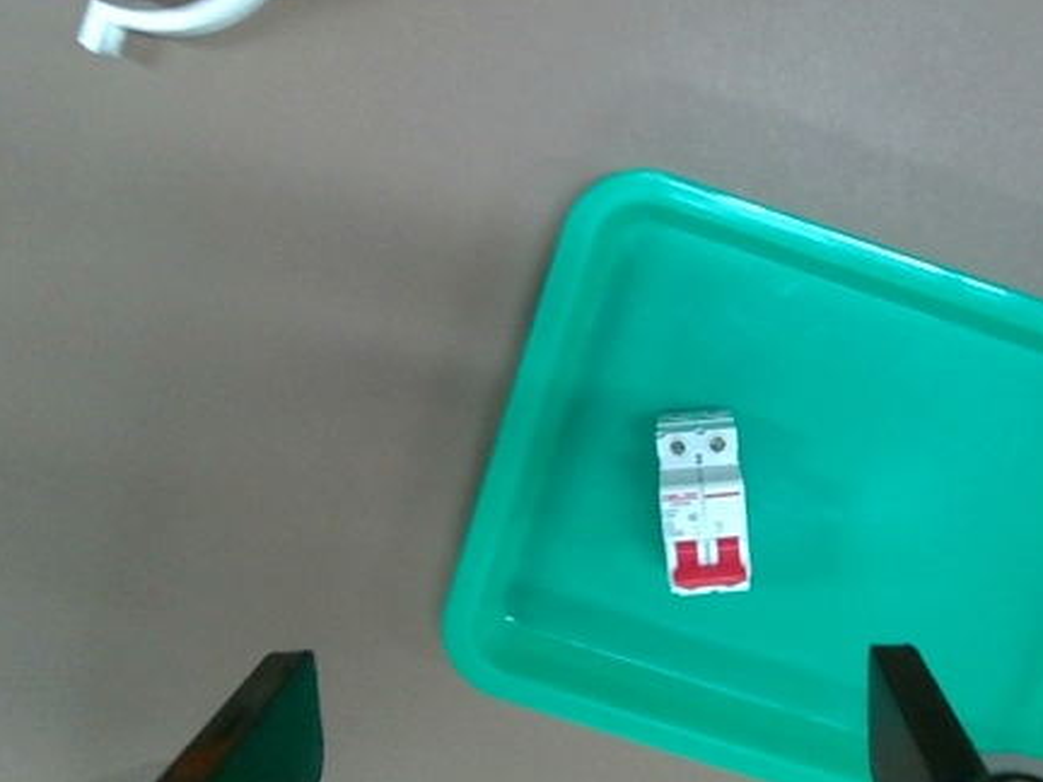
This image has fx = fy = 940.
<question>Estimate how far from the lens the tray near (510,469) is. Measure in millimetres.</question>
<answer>Roughly 428 mm.</answer>
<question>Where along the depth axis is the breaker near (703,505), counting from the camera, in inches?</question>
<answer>Roughly 15.3 in.</answer>
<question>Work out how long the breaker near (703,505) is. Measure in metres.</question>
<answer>Roughly 0.076 m.</answer>
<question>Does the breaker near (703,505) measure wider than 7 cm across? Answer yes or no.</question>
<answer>No.</answer>
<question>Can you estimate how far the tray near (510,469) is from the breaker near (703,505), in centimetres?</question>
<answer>Roughly 9.6 cm.</answer>
